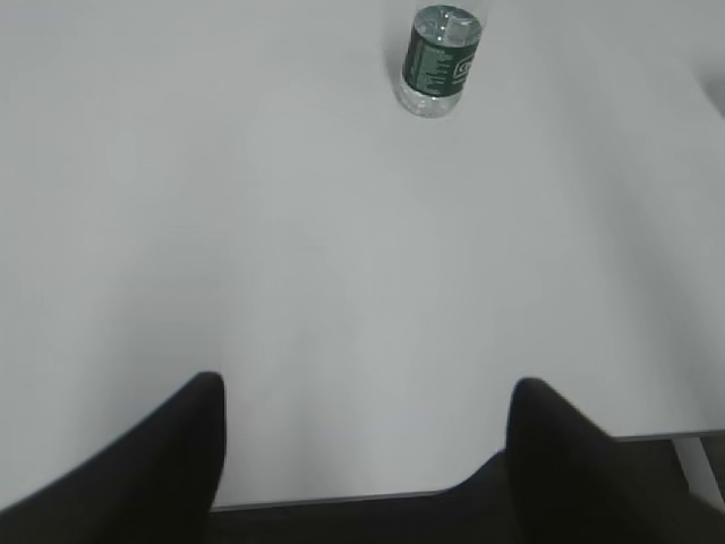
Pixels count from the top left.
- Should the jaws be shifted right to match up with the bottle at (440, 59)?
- yes
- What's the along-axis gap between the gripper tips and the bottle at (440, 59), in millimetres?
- 388 mm
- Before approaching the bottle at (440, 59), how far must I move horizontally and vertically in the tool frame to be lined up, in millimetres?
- right by 59 mm / up by 56 mm
